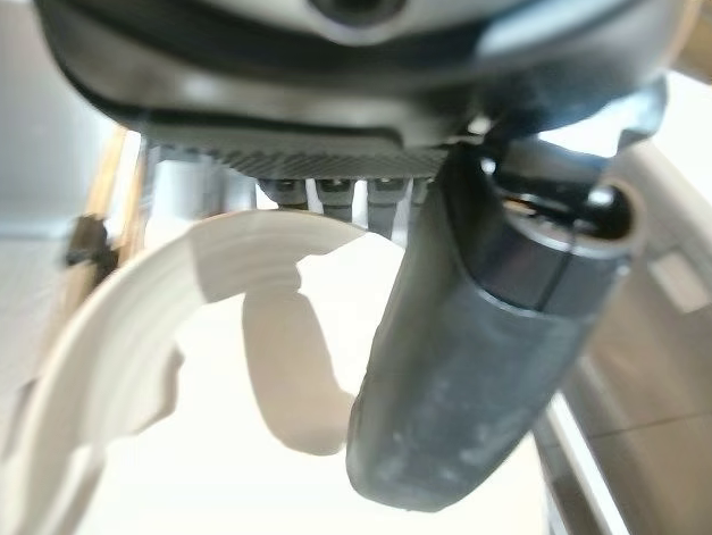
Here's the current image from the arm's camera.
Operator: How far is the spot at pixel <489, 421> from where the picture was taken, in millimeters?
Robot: about 63mm
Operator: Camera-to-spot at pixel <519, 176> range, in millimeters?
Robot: about 51mm
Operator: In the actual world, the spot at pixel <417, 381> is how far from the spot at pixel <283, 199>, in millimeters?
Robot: about 113mm
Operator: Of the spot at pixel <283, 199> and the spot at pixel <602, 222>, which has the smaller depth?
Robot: the spot at pixel <602, 222>
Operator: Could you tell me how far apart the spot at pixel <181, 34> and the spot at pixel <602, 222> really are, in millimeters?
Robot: about 62mm
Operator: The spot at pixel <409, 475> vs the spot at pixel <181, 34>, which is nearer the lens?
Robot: the spot at pixel <181, 34>
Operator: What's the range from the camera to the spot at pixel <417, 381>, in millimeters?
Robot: about 64mm
